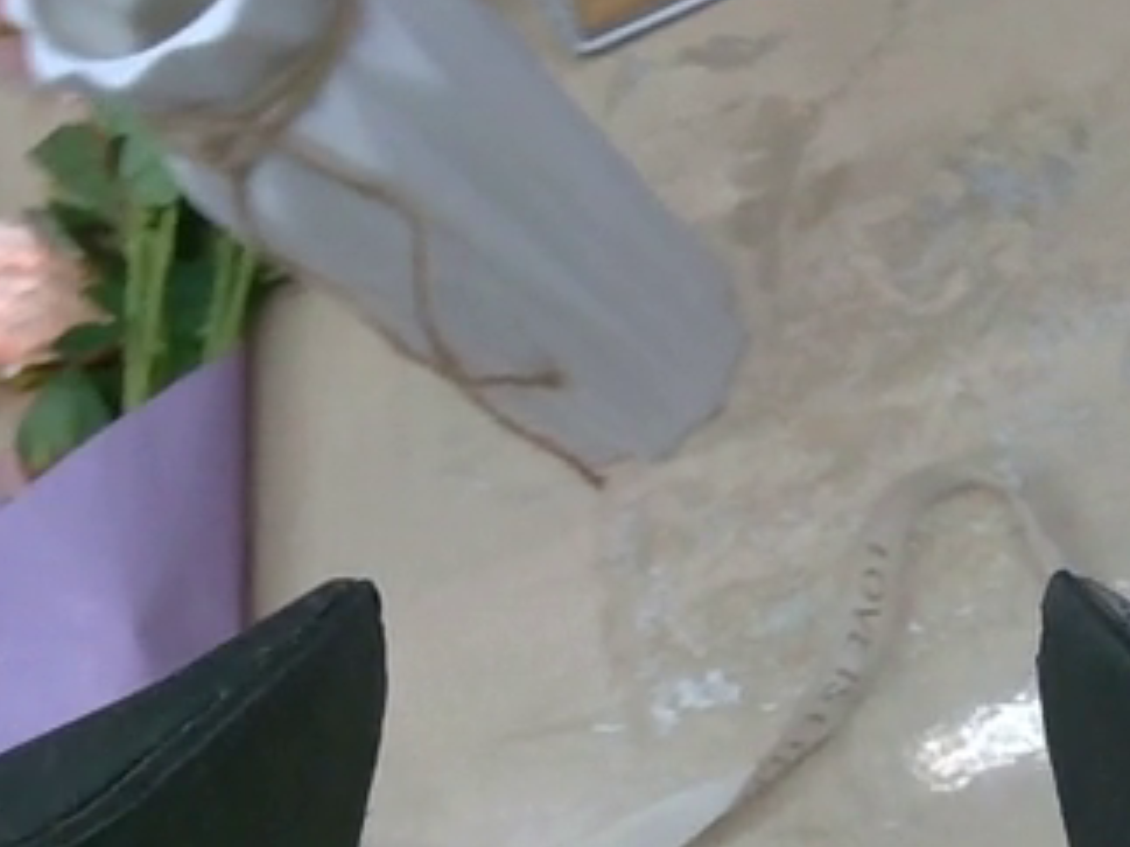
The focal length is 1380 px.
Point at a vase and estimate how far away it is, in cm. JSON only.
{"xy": [348, 106], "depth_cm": 27.9}
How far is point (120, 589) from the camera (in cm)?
45.1
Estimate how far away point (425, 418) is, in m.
0.498
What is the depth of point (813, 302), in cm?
45.9
